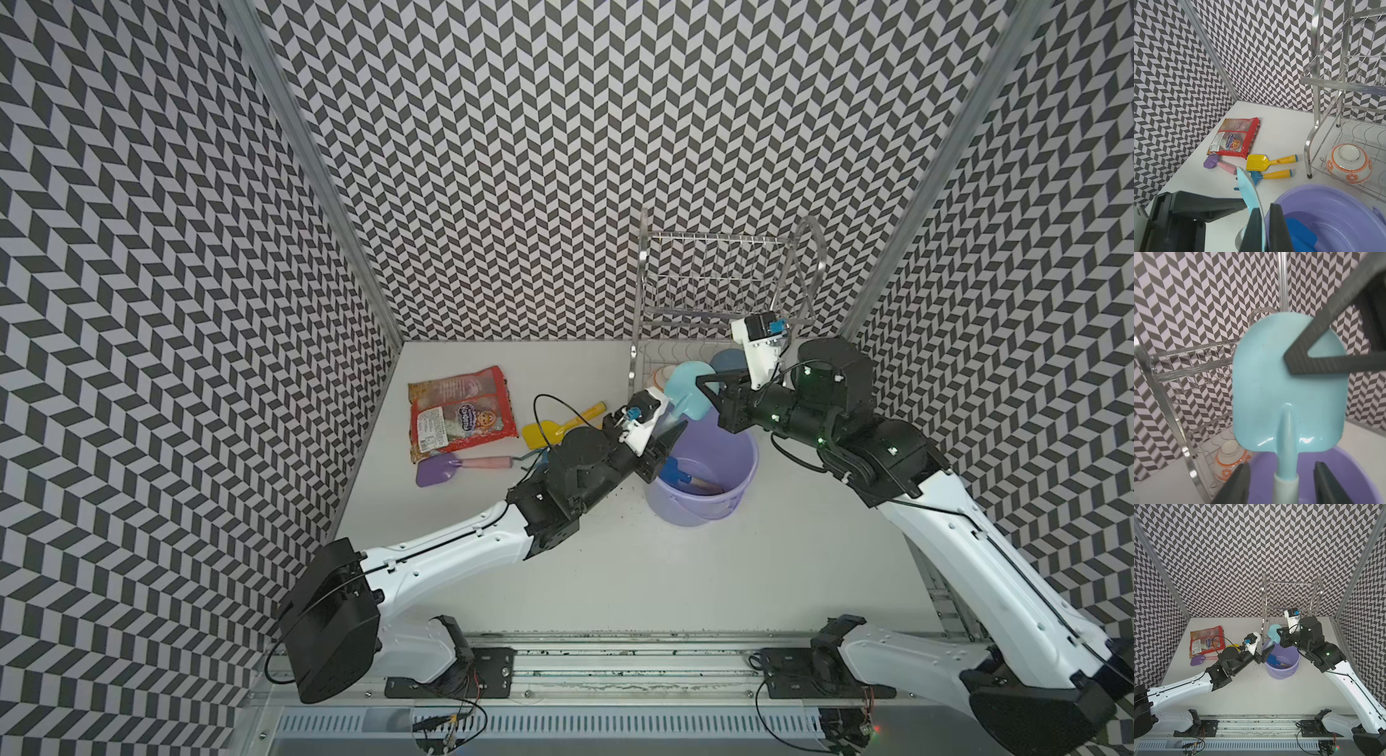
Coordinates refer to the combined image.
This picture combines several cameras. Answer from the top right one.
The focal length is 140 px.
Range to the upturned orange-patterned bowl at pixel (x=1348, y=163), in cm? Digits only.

35

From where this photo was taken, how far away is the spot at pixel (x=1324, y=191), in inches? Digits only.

10

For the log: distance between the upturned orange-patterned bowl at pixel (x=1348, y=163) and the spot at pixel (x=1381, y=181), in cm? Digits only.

13

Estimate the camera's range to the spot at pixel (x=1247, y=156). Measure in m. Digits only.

0.57

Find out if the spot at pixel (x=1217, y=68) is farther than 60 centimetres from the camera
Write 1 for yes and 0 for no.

1

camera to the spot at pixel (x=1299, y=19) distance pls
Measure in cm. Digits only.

43

